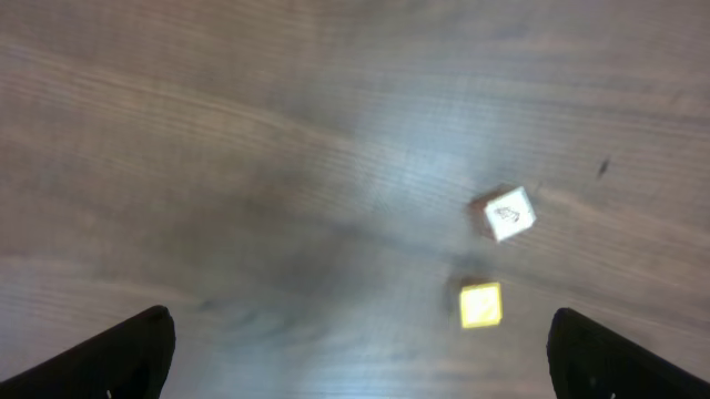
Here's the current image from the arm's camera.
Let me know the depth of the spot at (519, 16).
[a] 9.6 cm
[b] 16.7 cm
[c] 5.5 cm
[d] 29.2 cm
[d]
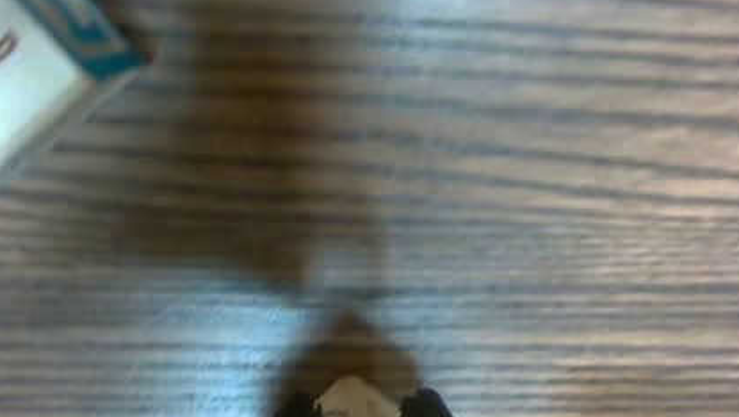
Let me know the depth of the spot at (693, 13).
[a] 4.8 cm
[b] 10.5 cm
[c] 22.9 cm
[b]
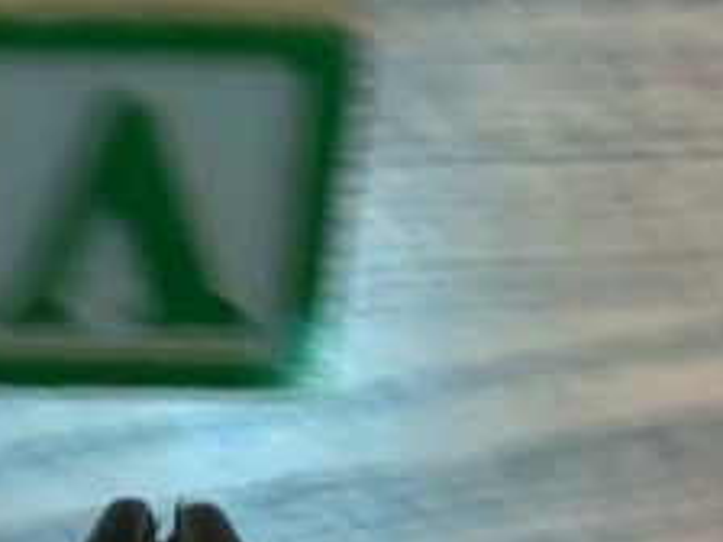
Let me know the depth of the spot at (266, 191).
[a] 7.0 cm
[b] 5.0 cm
[a]
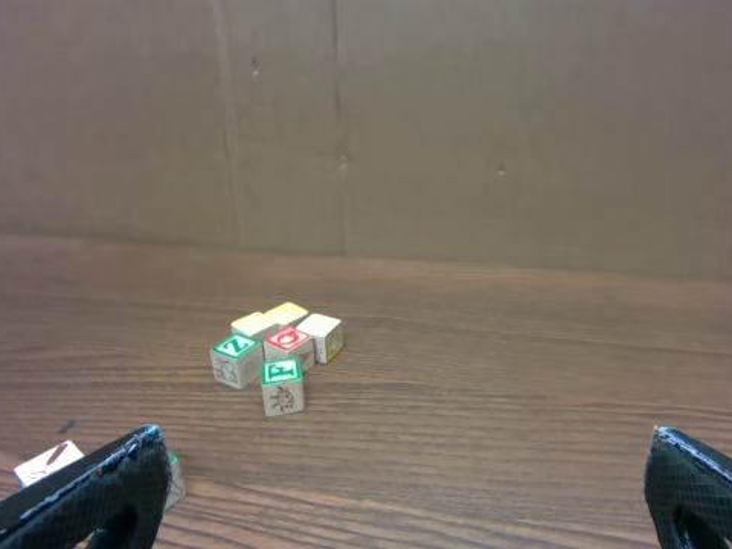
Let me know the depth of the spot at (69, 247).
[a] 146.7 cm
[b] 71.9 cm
[b]
